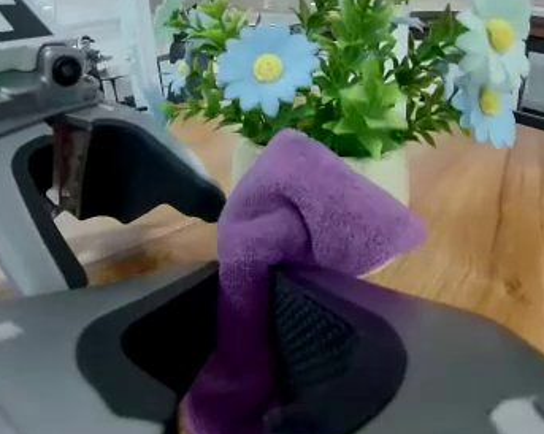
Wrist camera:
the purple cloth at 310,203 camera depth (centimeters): 10
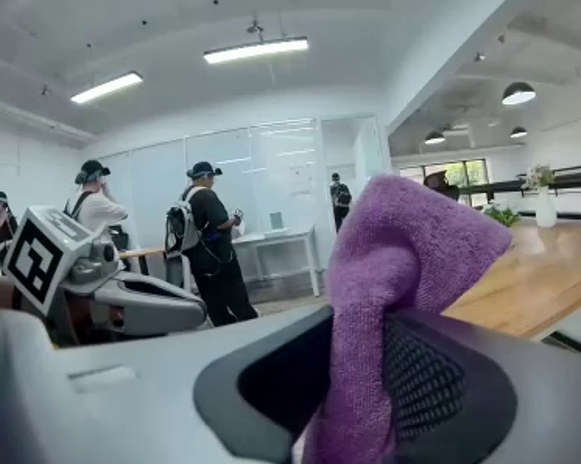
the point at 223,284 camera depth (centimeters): 238
